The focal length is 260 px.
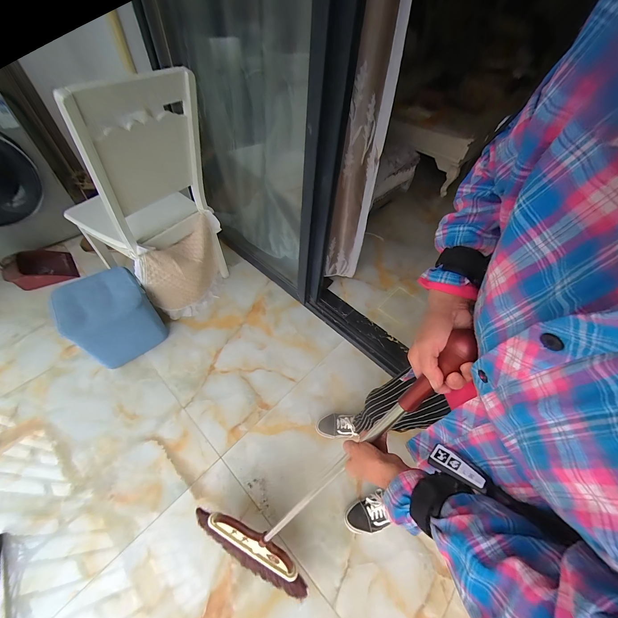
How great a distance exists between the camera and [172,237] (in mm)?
1155

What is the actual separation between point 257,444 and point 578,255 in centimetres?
106.3

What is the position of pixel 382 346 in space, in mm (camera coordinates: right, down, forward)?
(358, 184, 1286)

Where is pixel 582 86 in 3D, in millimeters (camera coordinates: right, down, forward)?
(166, -135, 159)

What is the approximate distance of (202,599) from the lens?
74.9 cm

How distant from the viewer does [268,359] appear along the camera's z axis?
3.988 feet

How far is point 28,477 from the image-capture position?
1.45 meters

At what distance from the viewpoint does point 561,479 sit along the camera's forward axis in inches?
6.54

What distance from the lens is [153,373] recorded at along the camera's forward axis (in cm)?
115.0

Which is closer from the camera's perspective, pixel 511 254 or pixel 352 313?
pixel 511 254

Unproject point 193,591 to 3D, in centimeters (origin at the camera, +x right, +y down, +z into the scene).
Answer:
(-33.0, 80.8, 75.5)

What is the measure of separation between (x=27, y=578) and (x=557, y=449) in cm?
189.6

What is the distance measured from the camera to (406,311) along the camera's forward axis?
4.610ft

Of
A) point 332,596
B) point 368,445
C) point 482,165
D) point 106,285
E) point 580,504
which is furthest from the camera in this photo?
point 106,285

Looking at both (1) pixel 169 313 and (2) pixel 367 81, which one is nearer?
(2) pixel 367 81

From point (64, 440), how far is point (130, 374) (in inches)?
11.61

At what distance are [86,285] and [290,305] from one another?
2.899 feet

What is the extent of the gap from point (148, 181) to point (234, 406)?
0.95 meters

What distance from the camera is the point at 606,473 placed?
0.464 ft

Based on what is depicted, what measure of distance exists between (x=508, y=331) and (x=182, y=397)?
1.16 meters

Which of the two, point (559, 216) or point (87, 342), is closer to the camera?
point (559, 216)

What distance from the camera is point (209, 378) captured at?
1.15 meters

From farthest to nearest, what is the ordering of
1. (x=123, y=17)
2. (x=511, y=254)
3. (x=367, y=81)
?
(x=123, y=17) > (x=367, y=81) > (x=511, y=254)
